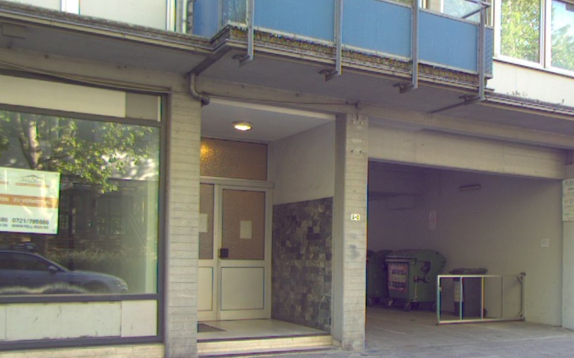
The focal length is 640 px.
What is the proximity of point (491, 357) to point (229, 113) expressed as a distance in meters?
5.14

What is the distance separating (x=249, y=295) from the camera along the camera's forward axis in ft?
37.2

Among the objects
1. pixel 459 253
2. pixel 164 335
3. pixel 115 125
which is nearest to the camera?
pixel 164 335

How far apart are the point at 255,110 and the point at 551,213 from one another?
6.62m

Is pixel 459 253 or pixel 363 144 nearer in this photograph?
pixel 363 144

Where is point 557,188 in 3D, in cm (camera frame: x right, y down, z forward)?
(534, 17, 1236)

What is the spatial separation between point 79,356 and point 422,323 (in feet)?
20.2

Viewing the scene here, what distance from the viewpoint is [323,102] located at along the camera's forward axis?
30.9 feet

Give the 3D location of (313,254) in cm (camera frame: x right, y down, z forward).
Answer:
(42, 112, 992)

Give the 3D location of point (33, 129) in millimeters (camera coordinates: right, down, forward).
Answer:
(-3401, -617, 9131)

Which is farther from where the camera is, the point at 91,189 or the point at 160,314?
the point at 91,189

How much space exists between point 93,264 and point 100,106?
5.25 meters

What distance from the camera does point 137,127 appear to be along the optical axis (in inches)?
351

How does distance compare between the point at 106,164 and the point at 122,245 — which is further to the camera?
the point at 106,164

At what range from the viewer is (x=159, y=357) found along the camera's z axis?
26.8 ft

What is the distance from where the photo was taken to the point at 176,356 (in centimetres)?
821

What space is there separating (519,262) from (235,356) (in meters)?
7.46

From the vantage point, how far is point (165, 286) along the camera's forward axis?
823cm

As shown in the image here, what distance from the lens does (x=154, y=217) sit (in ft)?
27.4

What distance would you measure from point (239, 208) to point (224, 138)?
3.90 ft

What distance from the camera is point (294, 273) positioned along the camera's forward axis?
35.5ft

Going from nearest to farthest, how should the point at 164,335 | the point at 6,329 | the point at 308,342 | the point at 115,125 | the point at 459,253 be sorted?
1. the point at 6,329
2. the point at 164,335
3. the point at 115,125
4. the point at 308,342
5. the point at 459,253

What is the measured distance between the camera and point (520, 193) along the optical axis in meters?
13.3
